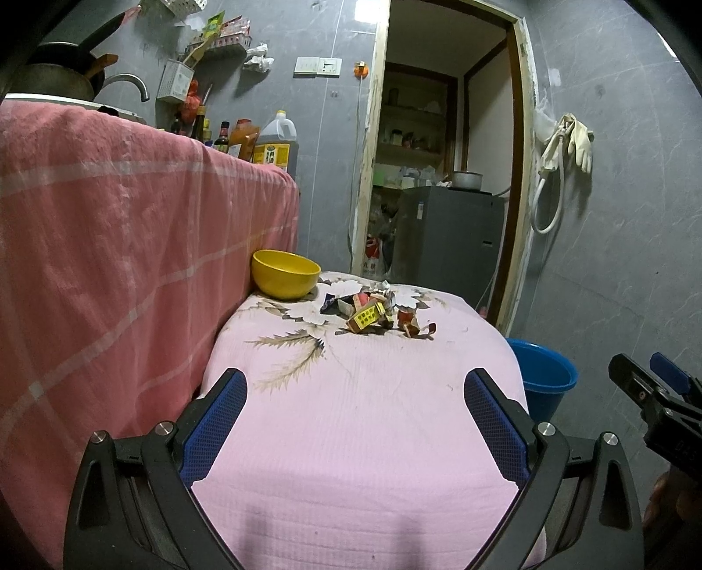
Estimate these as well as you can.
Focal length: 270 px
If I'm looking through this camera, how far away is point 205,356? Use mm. 323 mm from the camera.
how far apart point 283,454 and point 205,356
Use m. It's about 0.202 m.
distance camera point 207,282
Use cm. 30.4 cm, roughly.
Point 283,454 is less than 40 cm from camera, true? Yes
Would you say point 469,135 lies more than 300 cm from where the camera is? No
